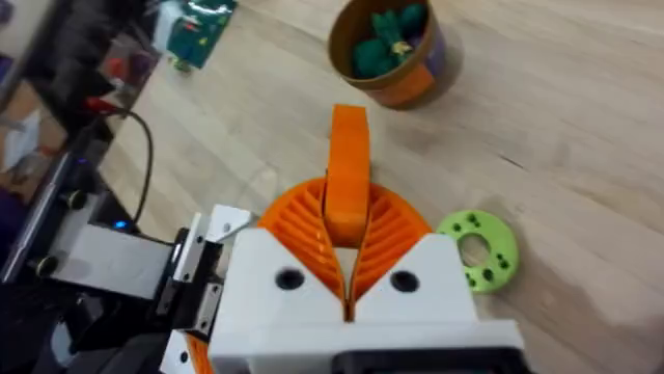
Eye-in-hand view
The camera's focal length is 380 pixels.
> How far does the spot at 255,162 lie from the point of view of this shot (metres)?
Around 0.662 metres
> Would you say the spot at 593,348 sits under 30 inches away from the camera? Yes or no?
Yes
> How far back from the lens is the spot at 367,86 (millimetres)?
Around 474 millimetres
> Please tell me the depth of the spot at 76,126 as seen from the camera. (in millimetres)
Around 1060 millimetres
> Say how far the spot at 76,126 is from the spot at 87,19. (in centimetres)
Around 35.4 centimetres
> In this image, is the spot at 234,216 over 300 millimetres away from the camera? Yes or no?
Yes
